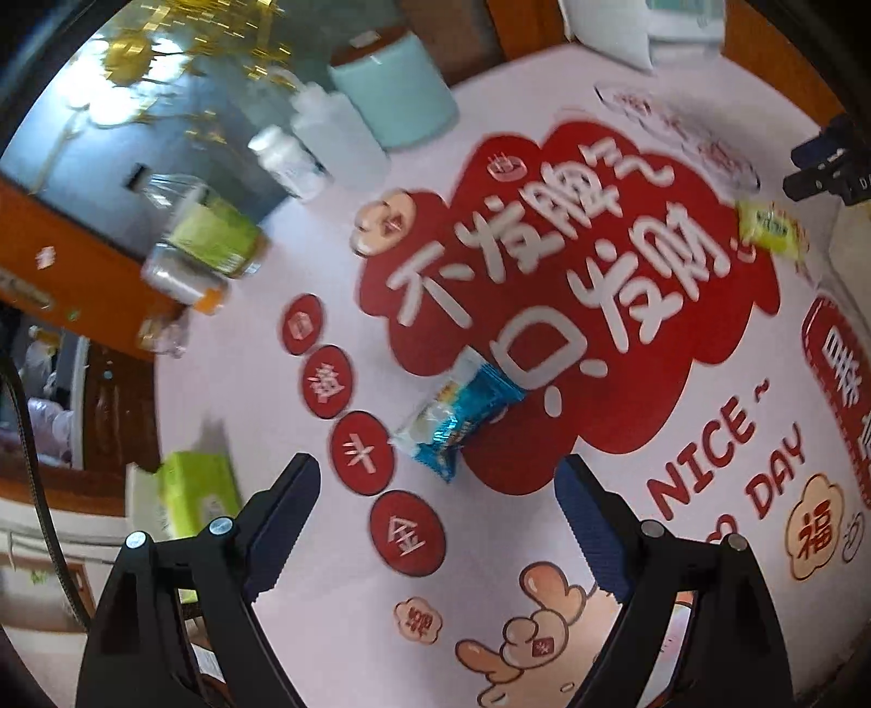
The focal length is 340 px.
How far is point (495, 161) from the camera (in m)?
0.26
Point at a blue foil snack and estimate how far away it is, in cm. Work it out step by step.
Pixel: (476, 391)
Opposite edges: (421, 462), (497, 368)
Span in pixels = √((497 − 421)² + (462 − 368)²) = 121 px
Physical span ≈ 7.4 cm
Distance from the camera = focal length × physical span / span in pixels = 340 × 7.4 / 121 = 20.8 cm
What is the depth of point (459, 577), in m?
0.18
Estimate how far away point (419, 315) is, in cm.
24.3
